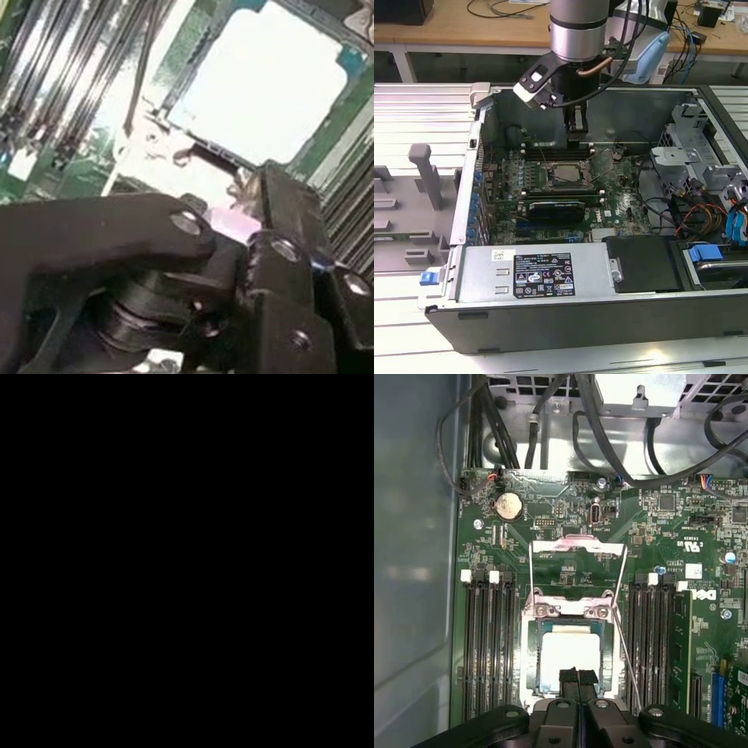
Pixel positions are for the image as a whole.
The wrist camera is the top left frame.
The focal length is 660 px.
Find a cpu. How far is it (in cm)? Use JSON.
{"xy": [276, 80], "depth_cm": 21.6}
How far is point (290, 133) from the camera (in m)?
0.226
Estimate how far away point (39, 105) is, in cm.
22.7
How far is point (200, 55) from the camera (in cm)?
21.5
